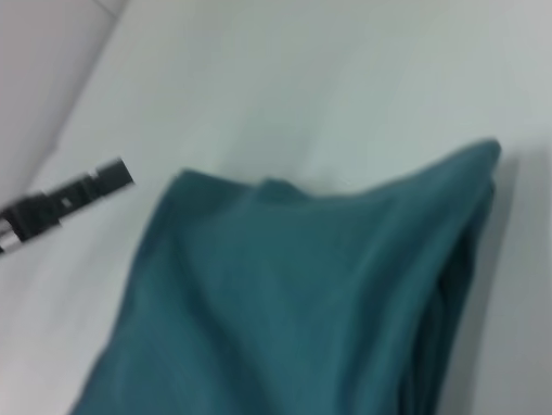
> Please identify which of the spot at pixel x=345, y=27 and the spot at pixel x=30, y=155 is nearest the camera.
the spot at pixel x=345, y=27
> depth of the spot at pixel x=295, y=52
roughly 54.2 centimeters
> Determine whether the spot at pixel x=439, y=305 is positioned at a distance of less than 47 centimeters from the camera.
yes
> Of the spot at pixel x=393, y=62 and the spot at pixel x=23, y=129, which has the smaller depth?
the spot at pixel x=393, y=62
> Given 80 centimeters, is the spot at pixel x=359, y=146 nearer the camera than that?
yes
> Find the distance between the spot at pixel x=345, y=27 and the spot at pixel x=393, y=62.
roughly 8.1 centimeters
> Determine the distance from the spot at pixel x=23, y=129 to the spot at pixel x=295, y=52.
roughly 48.8 centimeters
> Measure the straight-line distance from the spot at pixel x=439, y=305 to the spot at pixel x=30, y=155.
roughly 72.7 centimeters
